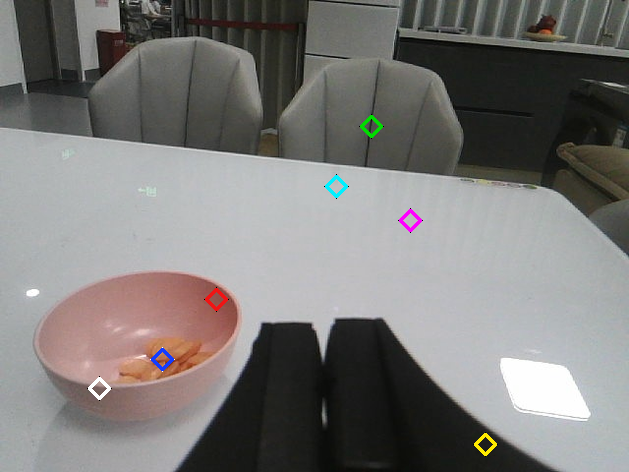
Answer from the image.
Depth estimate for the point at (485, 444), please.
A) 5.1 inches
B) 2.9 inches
B

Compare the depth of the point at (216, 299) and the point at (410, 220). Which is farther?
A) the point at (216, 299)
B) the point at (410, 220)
B

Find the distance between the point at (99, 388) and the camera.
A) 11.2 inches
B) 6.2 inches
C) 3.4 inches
A

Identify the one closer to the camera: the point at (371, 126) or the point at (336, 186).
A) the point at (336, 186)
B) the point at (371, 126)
A

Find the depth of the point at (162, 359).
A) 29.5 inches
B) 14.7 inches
B

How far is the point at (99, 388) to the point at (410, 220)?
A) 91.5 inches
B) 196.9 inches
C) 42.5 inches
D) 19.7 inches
D

